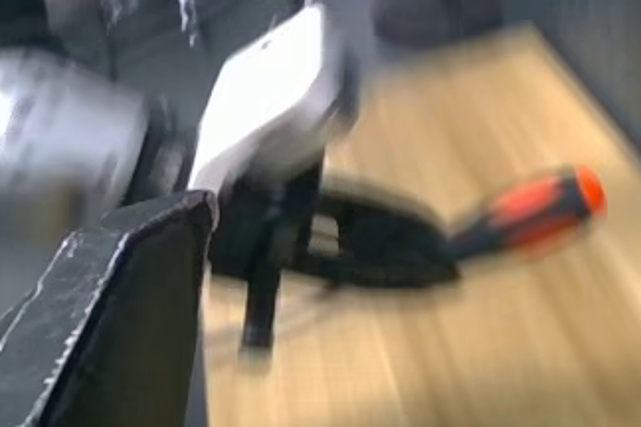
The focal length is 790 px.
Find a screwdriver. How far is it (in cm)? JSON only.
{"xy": [547, 208], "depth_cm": 30.2}
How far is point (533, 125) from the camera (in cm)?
54.9
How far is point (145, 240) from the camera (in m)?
0.081
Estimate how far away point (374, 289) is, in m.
0.305
